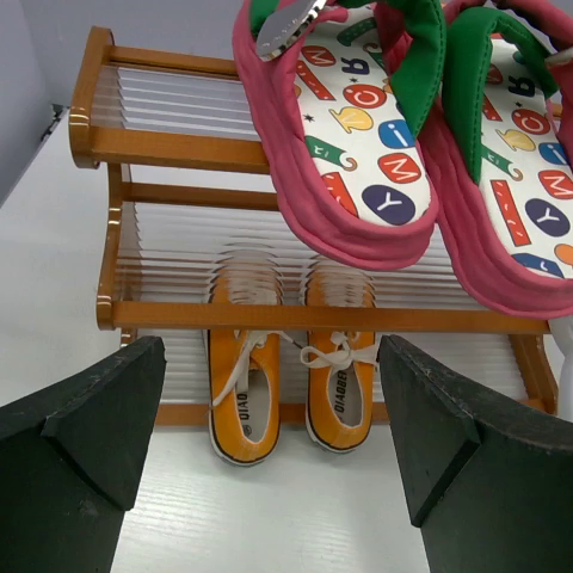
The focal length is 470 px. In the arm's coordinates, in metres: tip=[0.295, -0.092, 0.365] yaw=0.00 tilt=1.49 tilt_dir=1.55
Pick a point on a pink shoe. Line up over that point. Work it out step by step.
Pink shoe: at (351, 182)
Spot straight below the gripper: (209, 519)
Gap right in the picture ≈ 0.043 m
Gap up in the picture ≈ 0.108 m
Picture right, in the arm's axes = (cos(yaw), sin(yaw)) = (cos(0.00), sin(0.00)) = (1.000, 0.000)
Picture up, in the arm's axes = (-sin(yaw), cos(yaw)) = (0.000, 1.000)
Move = gap right × picture right + gap up × picture up = 0.043 × (1.000, 0.000) + 0.108 × (0.000, 1.000) = (0.043, 0.108) m
Target = tip + move = (0.295, -0.092) + (0.043, 0.108) = (0.338, 0.016) m
Length of the move = √(0.043² + 0.108²) = 0.116 m
Lined up to begin with (within 0.02 m)? 0.116 ≥ 0.02, so no
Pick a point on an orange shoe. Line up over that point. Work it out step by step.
Orange shoe: at (340, 358)
Spot straight below the gripper: (209, 519)
Gap right in the picture ≈ 0.108 m
Gap up in the picture ≈ 0.131 m
Picture right, in the arm's axes = (cos(yaw), sin(yaw)) = (cos(0.00), sin(0.00)) = (1.000, 0.000)
Picture up, in the arm's axes = (-sin(yaw), cos(yaw)) = (0.000, 1.000)
Move = gap right × picture right + gap up × picture up = 0.108 × (1.000, 0.000) + 0.131 × (0.000, 1.000) = (0.108, 0.131) m
Target = tip + move = (0.295, -0.092) + (0.108, 0.131) = (0.403, 0.039) m
Length of the move = √(0.108² + 0.131²) = 0.170 m
Lined up to begin with (within 0.02 m)? 0.170 ≥ 0.02, so no
